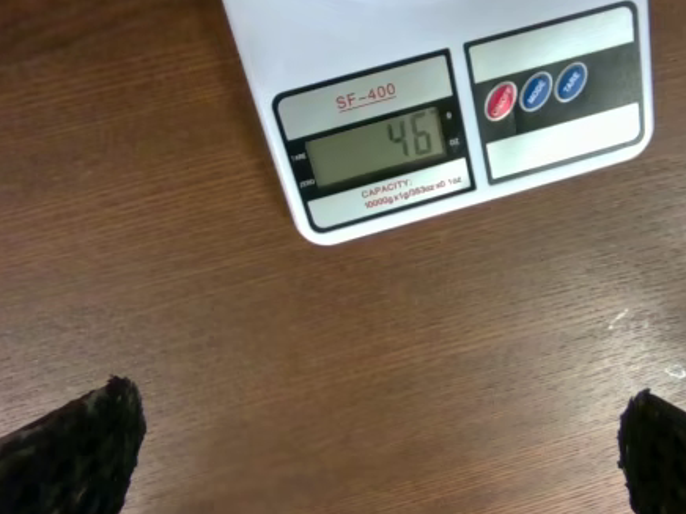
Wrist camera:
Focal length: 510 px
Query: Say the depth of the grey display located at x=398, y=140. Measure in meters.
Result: 0.197 m
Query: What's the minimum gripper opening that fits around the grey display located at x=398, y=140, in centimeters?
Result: 1.7 cm
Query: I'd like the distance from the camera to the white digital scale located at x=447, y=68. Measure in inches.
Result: 7.5 in
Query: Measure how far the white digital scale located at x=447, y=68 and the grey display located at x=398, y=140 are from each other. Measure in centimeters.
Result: 3.2 cm
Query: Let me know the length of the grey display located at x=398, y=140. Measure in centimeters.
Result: 5.1 cm
